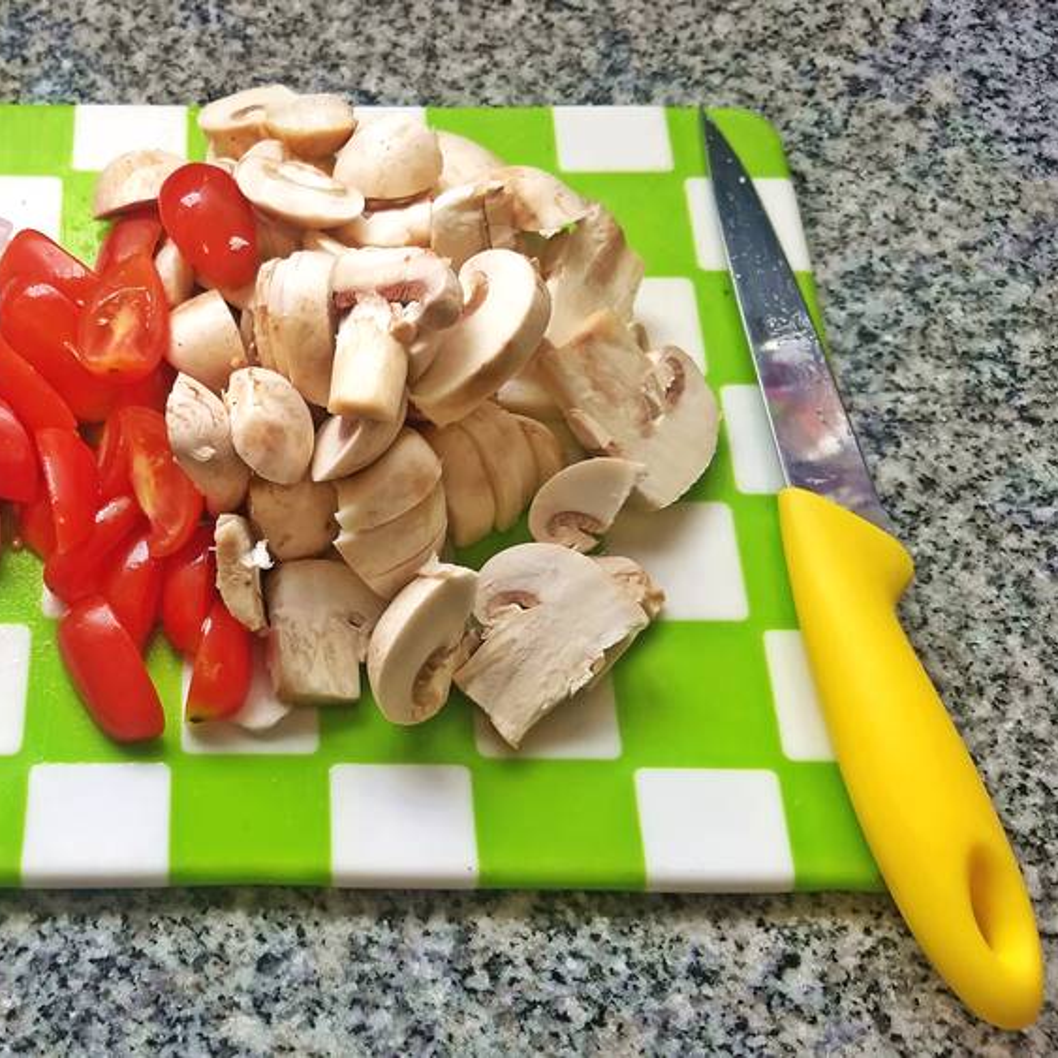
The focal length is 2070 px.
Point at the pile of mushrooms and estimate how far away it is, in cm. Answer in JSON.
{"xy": [418, 412], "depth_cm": 41.6}
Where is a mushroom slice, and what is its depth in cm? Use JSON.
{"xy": [544, 634], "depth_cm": 41.5}
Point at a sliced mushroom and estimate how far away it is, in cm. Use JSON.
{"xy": [636, 406], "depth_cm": 44.2}
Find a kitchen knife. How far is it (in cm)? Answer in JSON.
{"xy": [869, 649], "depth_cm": 41.3}
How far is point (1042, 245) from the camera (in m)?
0.50
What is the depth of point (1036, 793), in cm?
42.2
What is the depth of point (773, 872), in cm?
40.6
